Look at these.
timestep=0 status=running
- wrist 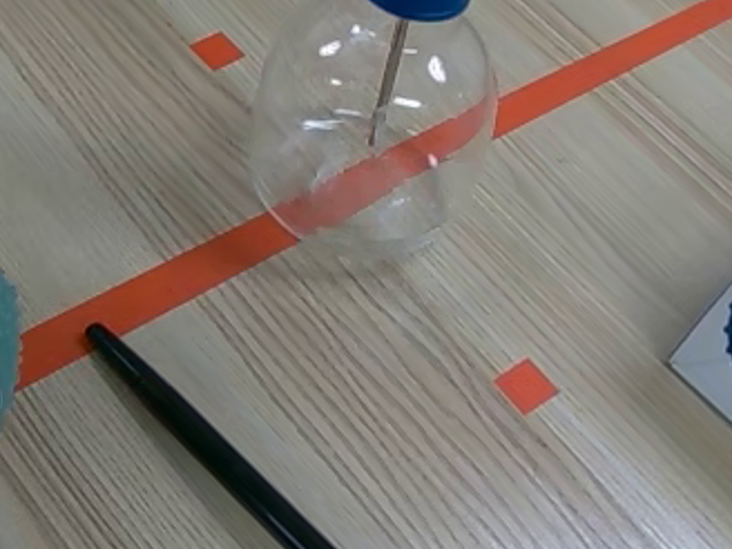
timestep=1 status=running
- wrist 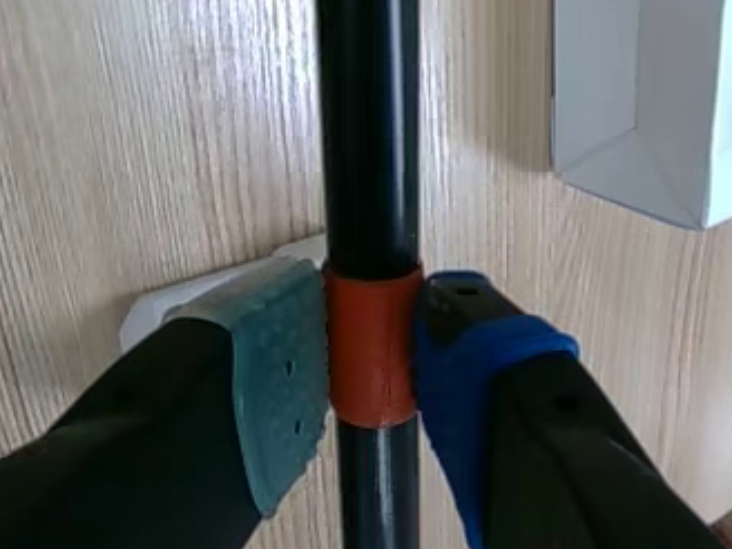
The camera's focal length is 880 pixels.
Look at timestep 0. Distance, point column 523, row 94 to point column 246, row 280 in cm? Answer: About 18.1 cm.
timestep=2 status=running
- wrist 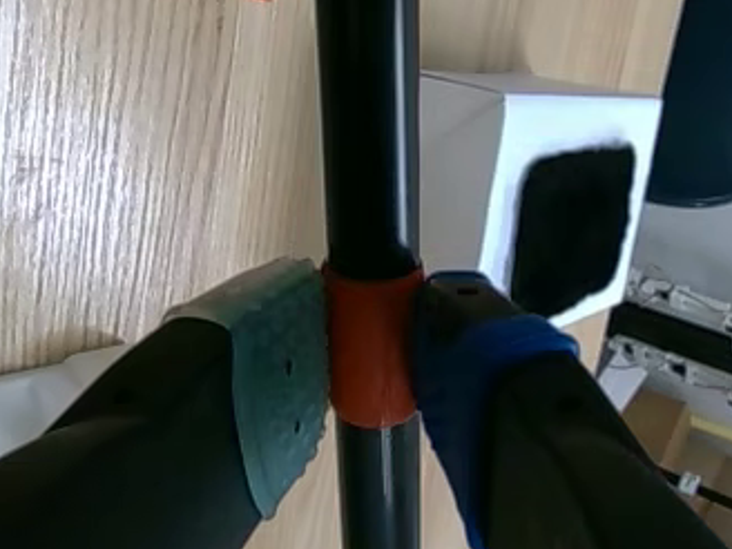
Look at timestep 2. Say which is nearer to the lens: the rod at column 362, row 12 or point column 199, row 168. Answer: Should be the rod at column 362, row 12.
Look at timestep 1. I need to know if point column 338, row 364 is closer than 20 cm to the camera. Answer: yes
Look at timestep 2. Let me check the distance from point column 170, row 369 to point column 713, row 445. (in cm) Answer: That's roughly 238.5 cm.
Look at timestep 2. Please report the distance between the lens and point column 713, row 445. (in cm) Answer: Point column 713, row 445 sits about 223.8 cm away.
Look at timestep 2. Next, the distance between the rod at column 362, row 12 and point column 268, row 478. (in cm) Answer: approx 5.6 cm
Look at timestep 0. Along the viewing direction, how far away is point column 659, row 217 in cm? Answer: 40.8 cm, roughly.
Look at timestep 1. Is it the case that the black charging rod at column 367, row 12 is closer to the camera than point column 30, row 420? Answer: yes
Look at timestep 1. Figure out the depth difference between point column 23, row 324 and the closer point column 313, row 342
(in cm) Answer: That's about 15.0 cm.
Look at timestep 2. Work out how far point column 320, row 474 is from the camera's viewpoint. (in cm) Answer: I'd say 43.9 cm.
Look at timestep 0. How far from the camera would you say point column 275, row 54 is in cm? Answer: Close to 33.1 cm.
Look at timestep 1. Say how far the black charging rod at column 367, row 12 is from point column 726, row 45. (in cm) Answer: About 20.7 cm apart.
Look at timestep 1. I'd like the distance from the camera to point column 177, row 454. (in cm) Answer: Maybe 8.6 cm.
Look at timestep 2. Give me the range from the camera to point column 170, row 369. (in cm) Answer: I'd say 9.2 cm.
